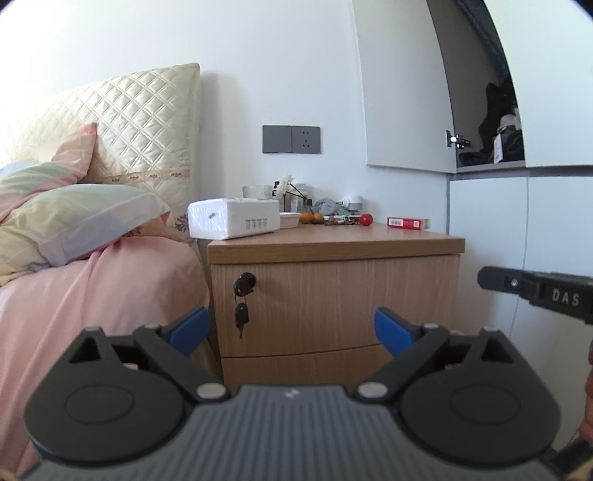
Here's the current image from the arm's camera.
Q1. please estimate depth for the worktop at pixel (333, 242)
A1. 0.359 metres

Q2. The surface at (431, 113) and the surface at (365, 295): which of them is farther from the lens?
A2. the surface at (431, 113)

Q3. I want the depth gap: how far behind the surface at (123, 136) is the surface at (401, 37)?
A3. 0.151 metres

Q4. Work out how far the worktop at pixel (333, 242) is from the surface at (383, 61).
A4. 0.774 metres

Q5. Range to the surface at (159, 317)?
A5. 0.338 metres

